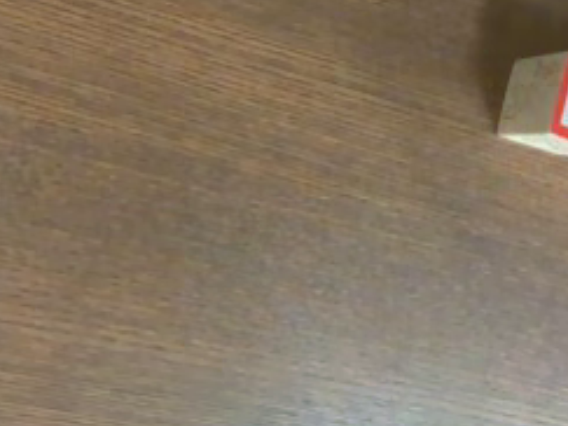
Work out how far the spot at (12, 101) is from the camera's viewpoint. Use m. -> 0.238 meters
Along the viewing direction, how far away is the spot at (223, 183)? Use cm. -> 26.2 centimeters
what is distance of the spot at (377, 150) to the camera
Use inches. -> 11.0 inches
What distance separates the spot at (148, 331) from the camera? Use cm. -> 25.9 centimeters
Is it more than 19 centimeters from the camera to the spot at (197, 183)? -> Yes
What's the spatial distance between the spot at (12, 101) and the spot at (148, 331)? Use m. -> 0.090 meters
